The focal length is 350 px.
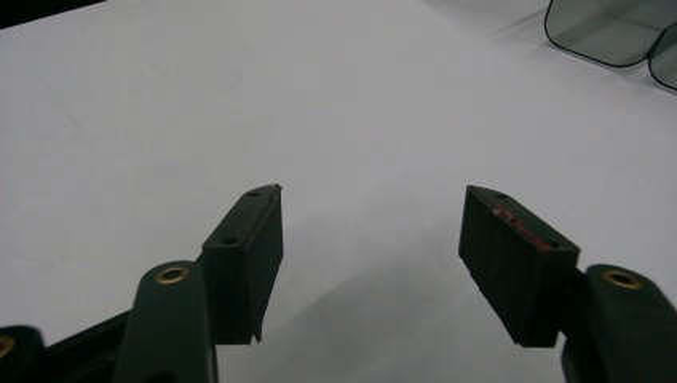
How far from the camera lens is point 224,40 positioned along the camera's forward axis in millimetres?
257

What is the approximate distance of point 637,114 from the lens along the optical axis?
0.570 ft

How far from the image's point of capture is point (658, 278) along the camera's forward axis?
0.120m

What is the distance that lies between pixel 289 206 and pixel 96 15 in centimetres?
29.3

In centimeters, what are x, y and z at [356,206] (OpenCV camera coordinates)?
(0.8, 0.6, 15.0)

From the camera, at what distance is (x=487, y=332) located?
0.372ft

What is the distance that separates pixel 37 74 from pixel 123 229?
18.1 cm

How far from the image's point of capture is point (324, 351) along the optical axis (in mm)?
113

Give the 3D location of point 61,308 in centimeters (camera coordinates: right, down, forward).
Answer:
(-10.5, 4.4, 13.1)

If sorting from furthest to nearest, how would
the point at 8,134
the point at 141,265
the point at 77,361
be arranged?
the point at 8,134, the point at 141,265, the point at 77,361

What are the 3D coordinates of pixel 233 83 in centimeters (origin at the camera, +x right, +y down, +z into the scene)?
(-6.6, -6.8, 21.9)

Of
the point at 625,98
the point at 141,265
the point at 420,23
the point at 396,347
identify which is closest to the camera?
the point at 396,347

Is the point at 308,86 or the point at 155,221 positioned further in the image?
the point at 308,86

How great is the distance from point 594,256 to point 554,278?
8.1 cm

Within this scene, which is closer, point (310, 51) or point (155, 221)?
point (155, 221)

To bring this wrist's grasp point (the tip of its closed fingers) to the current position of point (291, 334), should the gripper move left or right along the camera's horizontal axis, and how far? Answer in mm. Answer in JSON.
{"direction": "left", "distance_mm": 26}

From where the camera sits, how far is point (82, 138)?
0.195m

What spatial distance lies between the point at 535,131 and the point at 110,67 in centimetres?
27.6

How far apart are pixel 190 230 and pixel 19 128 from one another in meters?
0.149

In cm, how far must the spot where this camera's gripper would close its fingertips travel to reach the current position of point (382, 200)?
3.9

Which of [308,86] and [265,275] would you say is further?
[308,86]

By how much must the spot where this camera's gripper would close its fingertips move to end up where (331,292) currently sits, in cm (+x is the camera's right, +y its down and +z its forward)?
(-1.2, 2.9, 1.3)

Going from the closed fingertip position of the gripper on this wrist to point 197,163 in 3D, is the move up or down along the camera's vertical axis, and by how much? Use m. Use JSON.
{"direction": "up", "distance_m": 0.022}

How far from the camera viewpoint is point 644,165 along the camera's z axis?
0.502 feet

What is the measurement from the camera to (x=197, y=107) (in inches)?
8.08

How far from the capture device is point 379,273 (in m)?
0.130

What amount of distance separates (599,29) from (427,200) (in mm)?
187
